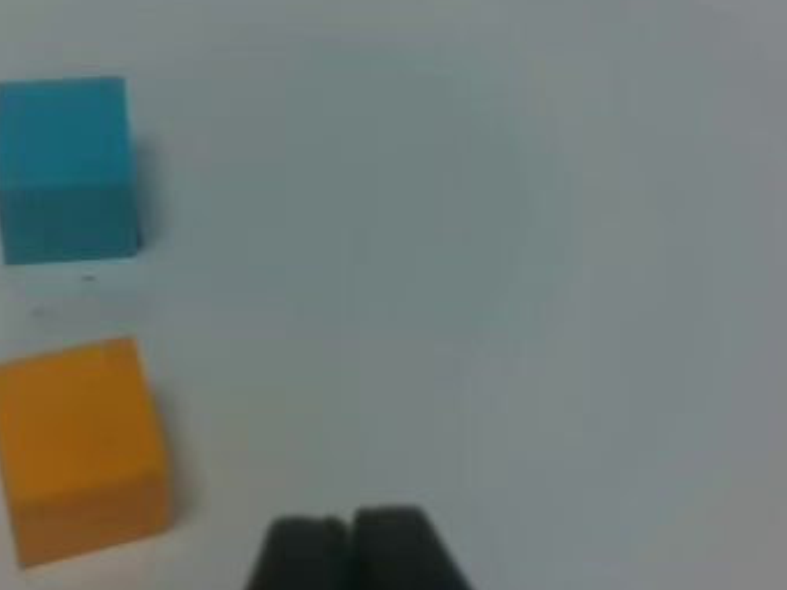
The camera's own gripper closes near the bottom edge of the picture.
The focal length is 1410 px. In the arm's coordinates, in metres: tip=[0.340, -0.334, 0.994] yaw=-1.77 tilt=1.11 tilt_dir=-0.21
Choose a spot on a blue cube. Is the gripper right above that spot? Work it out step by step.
Blue cube: pixel (61, 133)
Going straight down, the gripper lands: below the picture
Offset right in the picture ≈ -0.055 m
Offset up in the picture ≈ 0.243 m
Picture right, in the arm's axes = (cos(yaw), sin(yaw)) = (cos(-1.77), sin(-1.77)) = (-0.198, -0.980)
Picture up, in the arm's axes = (-sin(yaw), cos(yaw)) = (0.980, -0.198)
Move = offset right × picture right + offset up × picture up = -0.055 × (-0.198, -0.980) + 0.243 × (0.980, -0.198) = (0.249, 0.006) m
Target = tip + move = (0.340, -0.334) + (0.249, 0.006) = (0.589, -0.328) m
Length of the move = √(0.249² + 0.006²) = 0.249 m
Lined up (within 0.02 m)? 0.249 ≥ 0.02, so no
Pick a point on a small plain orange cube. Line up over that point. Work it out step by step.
Small plain orange cube: pixel (82, 454)
Going straight down, the gripper lands: below the picture
Offset right in the picture ≈ -0.041 m
Offset up in the picture ≈ 0.134 m
Picture right, in the arm's axes = (cos(yaw), sin(yaw)) = (cos(-1.77), sin(-1.77)) = (-0.198, -0.980)
Picture up, in the arm's axes = (-sin(yaw), cos(yaw)) = (0.980, -0.198)
Move = offset right × picture right + offset up × picture up = -0.041 × (-0.198, -0.980) + 0.134 × (0.980, -0.198) = (0.139, 0.014) m
Target = tip + move = (0.340, -0.334) + (0.139, 0.014) = (0.479, -0.320) m
Length of the move = √(0.139² + 0.014²) = 0.140 m
Already lined up (within 0.02 m)? 0.140 ≥ 0.02, so no
